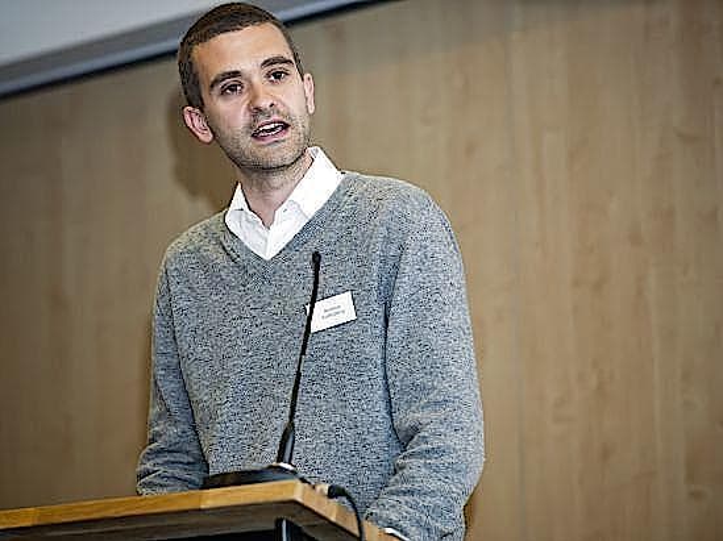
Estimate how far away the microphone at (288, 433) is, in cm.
359.2
